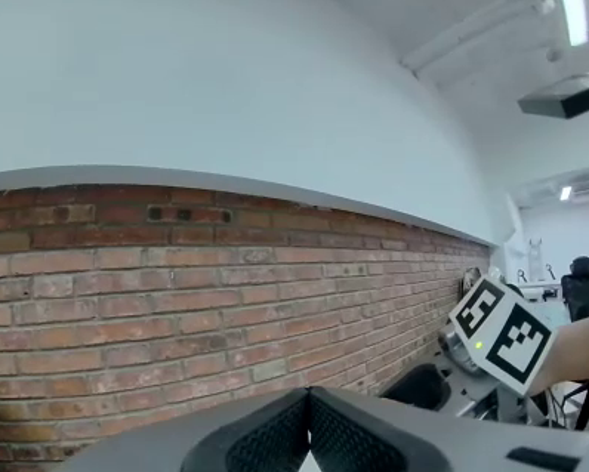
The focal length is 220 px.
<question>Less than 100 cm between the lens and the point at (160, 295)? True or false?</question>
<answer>True.</answer>
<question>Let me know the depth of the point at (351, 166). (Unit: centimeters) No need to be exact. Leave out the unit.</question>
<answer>79</answer>
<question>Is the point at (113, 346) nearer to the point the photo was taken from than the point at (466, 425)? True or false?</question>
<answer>False.</answer>
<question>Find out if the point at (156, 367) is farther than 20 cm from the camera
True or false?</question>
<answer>True.</answer>
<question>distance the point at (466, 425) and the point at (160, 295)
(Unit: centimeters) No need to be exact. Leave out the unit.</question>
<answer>62</answer>
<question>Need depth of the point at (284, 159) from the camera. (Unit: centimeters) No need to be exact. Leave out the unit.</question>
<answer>64</answer>
